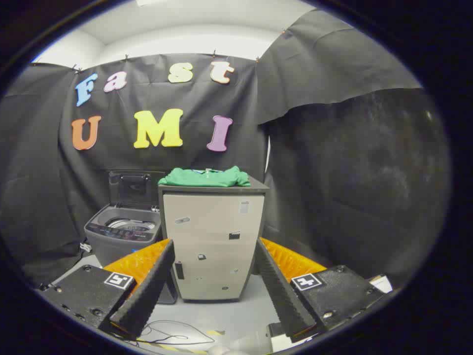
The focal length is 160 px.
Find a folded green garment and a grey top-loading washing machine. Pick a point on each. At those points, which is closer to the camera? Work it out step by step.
Folded green garment: at (205, 177), depth ≈ 62.4 cm
Grey top-loading washing machine: at (121, 236), depth ≈ 53.1 cm
Compare the depths: 53.1 < 62.4
Answer: grey top-loading washing machine
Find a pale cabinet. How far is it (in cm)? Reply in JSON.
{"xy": [212, 236], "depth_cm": 56.0}
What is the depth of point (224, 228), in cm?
55.7
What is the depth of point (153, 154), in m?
1.048
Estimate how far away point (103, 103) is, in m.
0.878
